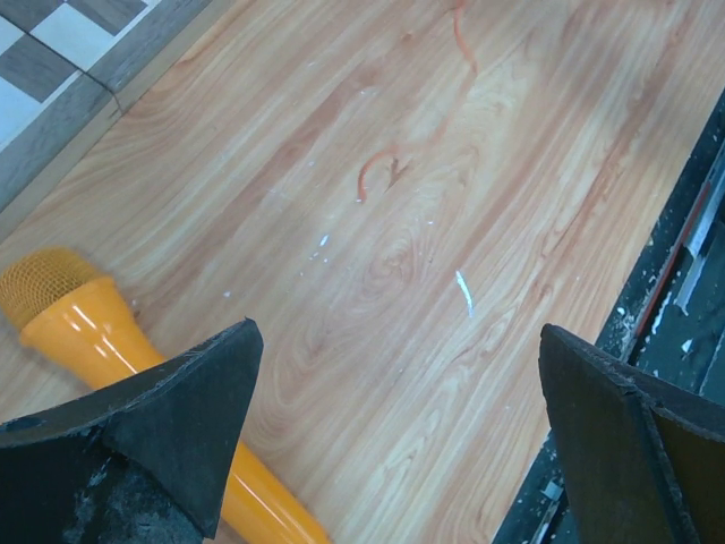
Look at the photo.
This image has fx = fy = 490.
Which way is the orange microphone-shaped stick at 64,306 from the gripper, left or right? left
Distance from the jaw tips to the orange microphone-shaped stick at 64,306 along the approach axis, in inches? 2.1 in
